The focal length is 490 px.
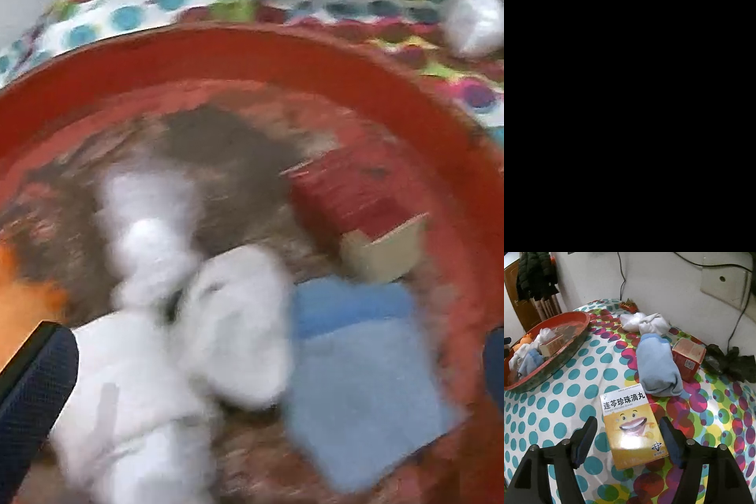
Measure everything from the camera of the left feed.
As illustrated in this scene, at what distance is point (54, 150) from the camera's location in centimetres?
27.0

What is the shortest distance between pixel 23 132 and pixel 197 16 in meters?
0.142

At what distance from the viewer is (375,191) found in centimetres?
19.3

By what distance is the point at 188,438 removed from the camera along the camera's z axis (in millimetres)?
146

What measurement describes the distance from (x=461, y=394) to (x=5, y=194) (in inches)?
10.06

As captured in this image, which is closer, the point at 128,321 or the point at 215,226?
the point at 128,321

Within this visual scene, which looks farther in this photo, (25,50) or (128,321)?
(25,50)

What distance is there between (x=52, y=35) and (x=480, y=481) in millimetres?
375

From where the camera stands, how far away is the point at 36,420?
0.288ft

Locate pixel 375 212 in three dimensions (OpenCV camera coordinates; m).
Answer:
(0.048, -0.015, 0.184)

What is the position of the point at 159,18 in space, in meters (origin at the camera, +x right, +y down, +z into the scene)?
(-0.067, -0.160, 0.307)

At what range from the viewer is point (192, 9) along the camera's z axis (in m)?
0.309

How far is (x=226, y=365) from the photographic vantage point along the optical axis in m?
0.156

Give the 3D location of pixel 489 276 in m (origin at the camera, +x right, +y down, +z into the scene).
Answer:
(0.111, 0.014, 0.210)

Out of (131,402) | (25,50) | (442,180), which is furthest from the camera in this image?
(25,50)

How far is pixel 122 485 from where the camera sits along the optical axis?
0.451ft

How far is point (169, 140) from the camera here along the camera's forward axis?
26.9 centimetres

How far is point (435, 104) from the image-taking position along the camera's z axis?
0.226m

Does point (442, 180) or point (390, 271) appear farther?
point (442, 180)

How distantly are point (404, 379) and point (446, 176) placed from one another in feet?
0.419

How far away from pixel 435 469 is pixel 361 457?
0.136 feet

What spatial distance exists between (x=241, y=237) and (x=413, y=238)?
0.276 ft

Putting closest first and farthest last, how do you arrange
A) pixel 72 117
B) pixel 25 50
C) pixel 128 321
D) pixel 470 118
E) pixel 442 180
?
pixel 128 321 → pixel 470 118 → pixel 442 180 → pixel 72 117 → pixel 25 50
